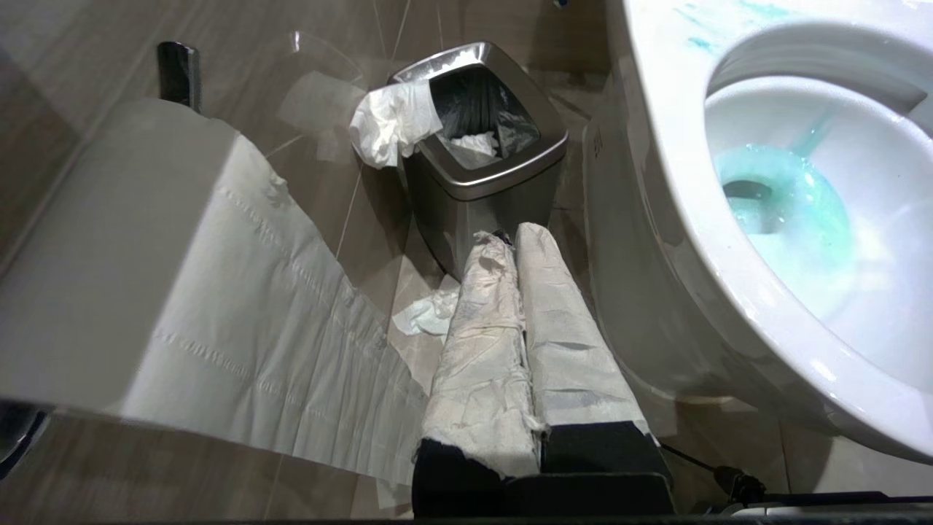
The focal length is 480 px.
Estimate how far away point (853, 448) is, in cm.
70.3
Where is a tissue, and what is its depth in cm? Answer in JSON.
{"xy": [396, 121], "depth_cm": 57.4}
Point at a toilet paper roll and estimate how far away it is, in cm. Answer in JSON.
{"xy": [189, 321], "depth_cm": 15.0}
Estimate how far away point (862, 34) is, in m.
0.477
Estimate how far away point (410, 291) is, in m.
0.812
